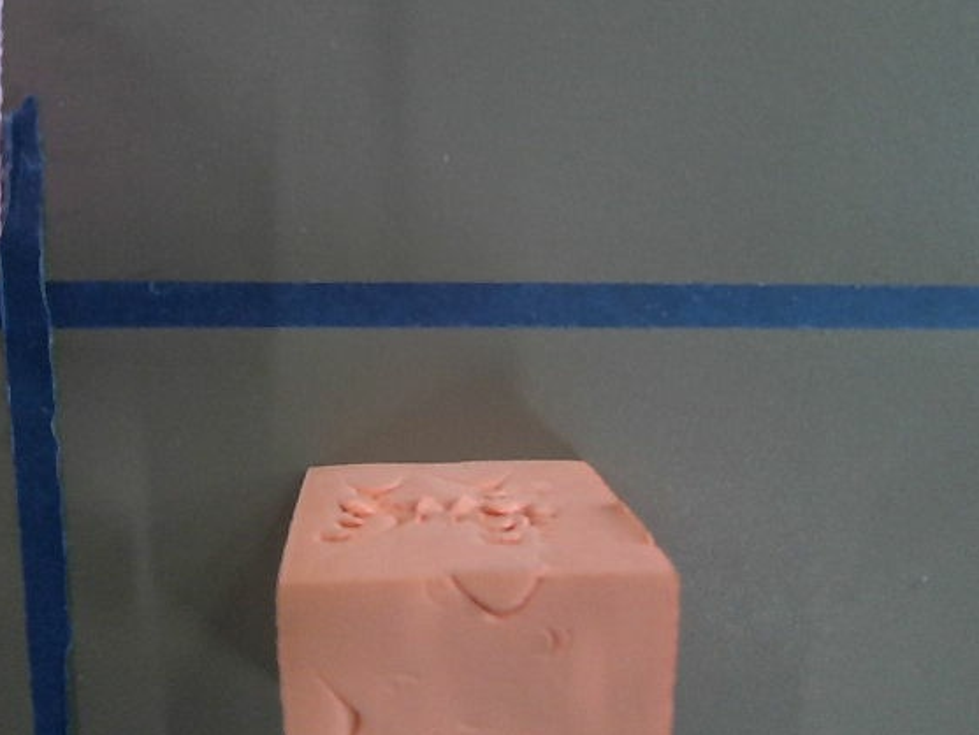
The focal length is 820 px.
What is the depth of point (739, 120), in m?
0.175
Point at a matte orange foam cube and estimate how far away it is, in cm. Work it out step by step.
Location: (477, 612)
Edges: (278, 615), (677, 615)
Size in the image = 677 - 278 = 399 px
True size ~ 6.1 cm
Distance from the camera = focal length * true size / size in the image = 820 * 6.1 / 399 = 12.5 cm
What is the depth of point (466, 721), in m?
0.126
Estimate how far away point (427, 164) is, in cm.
17.1
